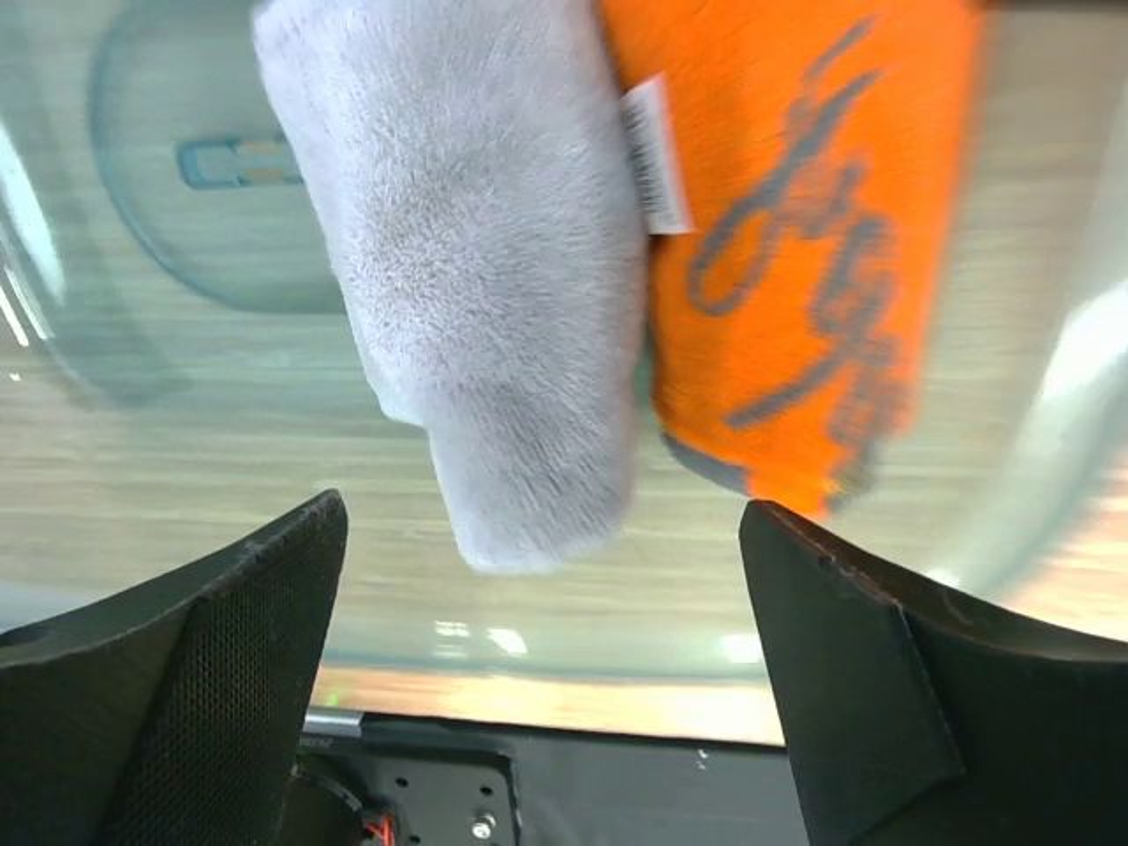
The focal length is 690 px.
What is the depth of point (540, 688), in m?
0.291
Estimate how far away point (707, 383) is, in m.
0.162
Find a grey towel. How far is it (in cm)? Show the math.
Pixel: (452, 127)
Edge pixels: (346, 302), (642, 221)
Size in pixels = sqrt((642 - 346)^2 + (302 - 221)^2) = 307 px
Real size ≈ 6.9 cm
Depth = focal length * real size / size in pixels = 690 * 6.9 / 307 = 15.5 cm
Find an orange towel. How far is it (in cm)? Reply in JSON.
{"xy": [816, 140], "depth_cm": 13.6}
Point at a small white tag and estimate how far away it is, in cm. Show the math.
Pixel: (644, 104)
Edge pixels: (641, 85), (670, 232)
Size in pixels = sqrt((670 - 641)^2 + (232 - 85)^2) = 150 px
Real size ≈ 3.0 cm
Depth = focal length * real size / size in pixels = 690 * 3.0 / 150 = 13.8 cm
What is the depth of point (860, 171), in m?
0.138
